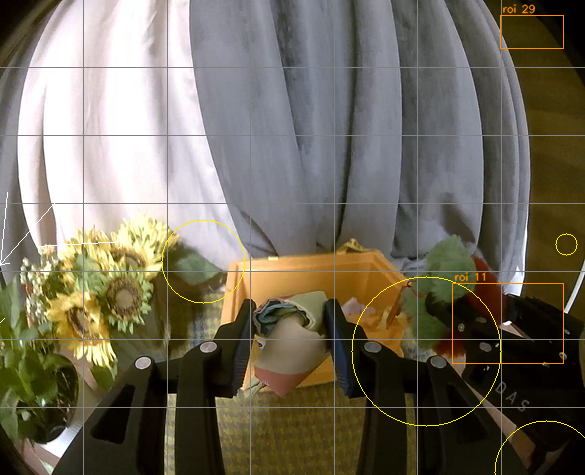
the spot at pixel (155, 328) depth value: 28.0 cm.
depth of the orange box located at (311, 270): 42.5 cm.
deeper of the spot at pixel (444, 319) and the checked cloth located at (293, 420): The checked cloth located at (293, 420).
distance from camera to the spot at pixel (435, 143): 32.4 cm.
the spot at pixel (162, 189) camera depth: 31.5 cm.
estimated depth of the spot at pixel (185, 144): 34.1 cm.
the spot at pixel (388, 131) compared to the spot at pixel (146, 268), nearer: The spot at pixel (146, 268).
